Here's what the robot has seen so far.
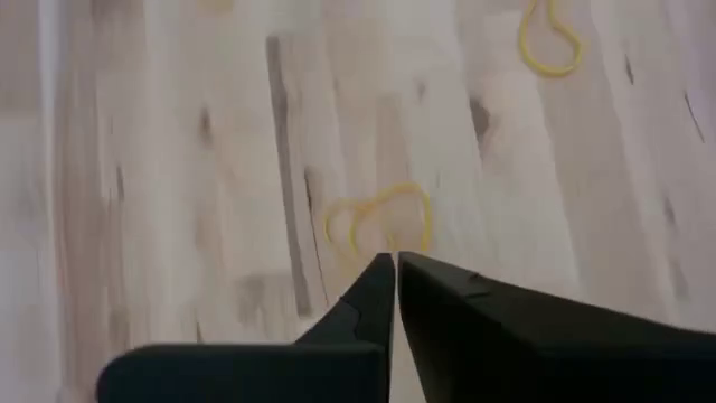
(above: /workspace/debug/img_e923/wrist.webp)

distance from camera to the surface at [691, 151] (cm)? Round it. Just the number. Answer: 22
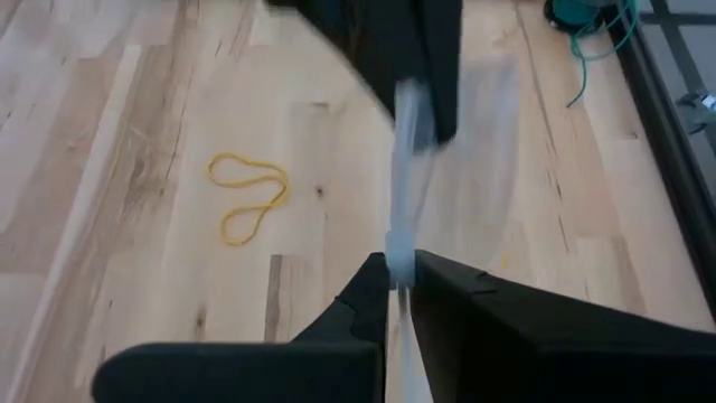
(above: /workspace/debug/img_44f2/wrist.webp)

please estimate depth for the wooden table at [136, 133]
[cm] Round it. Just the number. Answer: 34
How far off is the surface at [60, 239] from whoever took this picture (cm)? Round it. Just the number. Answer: 30
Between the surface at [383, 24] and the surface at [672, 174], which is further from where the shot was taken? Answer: surface at [672, 174]
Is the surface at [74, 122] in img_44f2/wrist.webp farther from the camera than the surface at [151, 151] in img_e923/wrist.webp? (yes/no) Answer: yes
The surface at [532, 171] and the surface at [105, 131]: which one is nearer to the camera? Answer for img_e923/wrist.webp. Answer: surface at [532, 171]
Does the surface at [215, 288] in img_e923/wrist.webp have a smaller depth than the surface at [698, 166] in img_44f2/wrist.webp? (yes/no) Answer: yes
